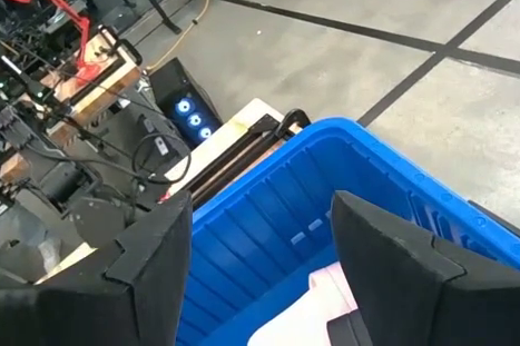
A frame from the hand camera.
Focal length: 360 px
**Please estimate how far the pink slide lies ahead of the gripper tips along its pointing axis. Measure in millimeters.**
~217 mm

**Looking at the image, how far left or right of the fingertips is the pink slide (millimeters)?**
Right 61 mm

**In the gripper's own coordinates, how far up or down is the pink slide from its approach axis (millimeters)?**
Down 289 mm

